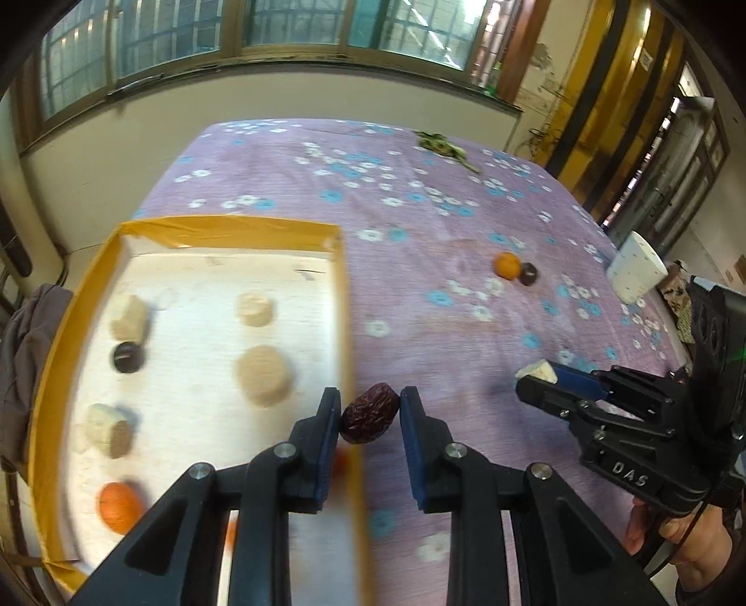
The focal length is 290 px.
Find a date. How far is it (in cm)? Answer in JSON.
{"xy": [369, 414], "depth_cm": 11.3}
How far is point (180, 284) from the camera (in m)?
0.216
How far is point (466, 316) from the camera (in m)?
0.260
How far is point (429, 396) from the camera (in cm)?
20.9
